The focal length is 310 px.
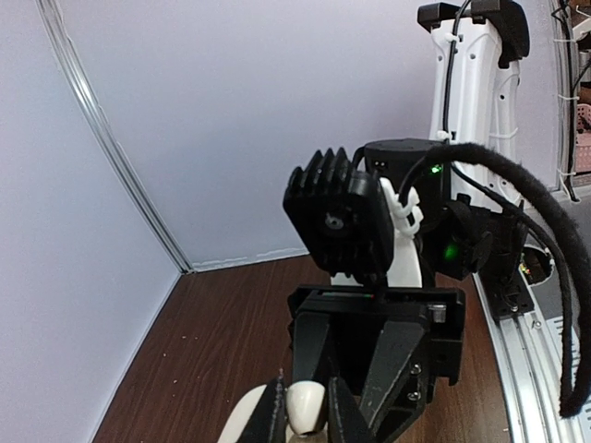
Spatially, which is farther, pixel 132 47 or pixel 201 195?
pixel 201 195

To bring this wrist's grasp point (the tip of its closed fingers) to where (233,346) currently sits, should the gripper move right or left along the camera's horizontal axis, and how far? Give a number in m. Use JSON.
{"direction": "left", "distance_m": 0.132}

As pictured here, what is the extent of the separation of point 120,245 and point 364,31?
71.2 centimetres

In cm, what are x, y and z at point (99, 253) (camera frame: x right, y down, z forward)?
(-46.9, 5.1, 60.8)

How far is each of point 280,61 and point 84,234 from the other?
0.555 meters

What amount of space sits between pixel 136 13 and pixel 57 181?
15.73 inches

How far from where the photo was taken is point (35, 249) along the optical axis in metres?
0.455

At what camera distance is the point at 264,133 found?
24.23 inches

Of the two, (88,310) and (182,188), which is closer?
(88,310)

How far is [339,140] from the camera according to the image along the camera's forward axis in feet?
1.961

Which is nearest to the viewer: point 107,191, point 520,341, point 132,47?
point 520,341

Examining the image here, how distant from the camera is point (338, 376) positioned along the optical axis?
0.499 feet

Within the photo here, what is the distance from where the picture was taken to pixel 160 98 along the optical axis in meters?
0.598

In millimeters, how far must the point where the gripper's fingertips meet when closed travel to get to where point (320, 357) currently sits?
43

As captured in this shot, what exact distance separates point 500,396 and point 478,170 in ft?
0.932

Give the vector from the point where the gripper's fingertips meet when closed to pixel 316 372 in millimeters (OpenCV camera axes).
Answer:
(5, 11, 38)

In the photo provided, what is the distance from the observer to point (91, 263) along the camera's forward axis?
58.4 cm

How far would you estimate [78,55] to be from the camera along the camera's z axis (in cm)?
54.5

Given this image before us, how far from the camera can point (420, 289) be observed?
0.155 m

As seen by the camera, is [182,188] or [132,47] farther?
[182,188]

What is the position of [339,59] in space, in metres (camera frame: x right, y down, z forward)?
(0.065, -0.313, 0.506)

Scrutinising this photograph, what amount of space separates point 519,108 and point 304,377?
630 mm

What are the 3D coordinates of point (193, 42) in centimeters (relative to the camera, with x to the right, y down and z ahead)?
(-22.0, -37.7, 51.9)

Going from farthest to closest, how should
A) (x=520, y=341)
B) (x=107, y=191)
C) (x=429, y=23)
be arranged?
(x=107, y=191)
(x=520, y=341)
(x=429, y=23)

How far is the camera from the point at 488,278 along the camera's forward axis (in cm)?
43.9

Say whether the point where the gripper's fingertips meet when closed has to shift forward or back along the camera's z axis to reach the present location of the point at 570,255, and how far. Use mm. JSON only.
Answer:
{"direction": "back", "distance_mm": 36}

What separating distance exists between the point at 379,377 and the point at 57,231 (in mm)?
677
